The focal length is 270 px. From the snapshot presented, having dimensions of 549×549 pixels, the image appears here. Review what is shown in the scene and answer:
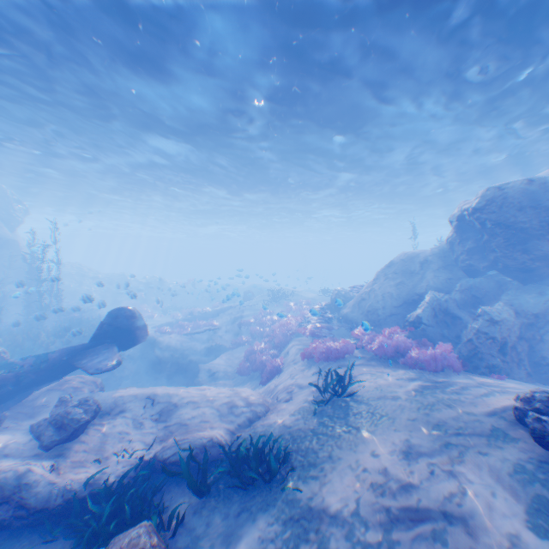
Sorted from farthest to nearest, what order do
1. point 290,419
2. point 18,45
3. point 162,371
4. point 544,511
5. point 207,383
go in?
point 162,371, point 207,383, point 18,45, point 290,419, point 544,511

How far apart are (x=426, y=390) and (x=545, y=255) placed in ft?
24.5

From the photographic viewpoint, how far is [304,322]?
18.2 meters

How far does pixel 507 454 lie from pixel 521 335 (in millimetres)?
7464

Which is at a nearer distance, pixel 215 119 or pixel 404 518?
pixel 404 518

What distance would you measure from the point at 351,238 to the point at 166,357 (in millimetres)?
55957

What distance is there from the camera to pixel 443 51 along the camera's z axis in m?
9.35

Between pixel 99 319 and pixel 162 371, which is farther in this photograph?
pixel 99 319

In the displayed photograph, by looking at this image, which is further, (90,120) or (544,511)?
(90,120)

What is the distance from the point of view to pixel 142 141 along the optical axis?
16.6 meters

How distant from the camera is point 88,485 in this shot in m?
5.88

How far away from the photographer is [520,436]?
203 inches

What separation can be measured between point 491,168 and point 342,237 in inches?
1748

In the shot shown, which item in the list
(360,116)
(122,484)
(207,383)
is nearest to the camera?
(122,484)

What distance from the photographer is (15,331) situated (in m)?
17.8

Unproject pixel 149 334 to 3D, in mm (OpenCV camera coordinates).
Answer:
(-8994, 4296, 19781)

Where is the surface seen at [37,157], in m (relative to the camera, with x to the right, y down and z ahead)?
(-16.67, -8.23, 19.30)

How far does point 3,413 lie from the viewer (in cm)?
914

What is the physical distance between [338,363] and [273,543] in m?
6.26

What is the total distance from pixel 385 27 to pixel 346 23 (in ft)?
4.13

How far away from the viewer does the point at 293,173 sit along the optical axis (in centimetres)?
2173

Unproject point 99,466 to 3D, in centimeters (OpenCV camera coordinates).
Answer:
(-417, 458, 656)

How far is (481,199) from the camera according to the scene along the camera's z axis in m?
10.7
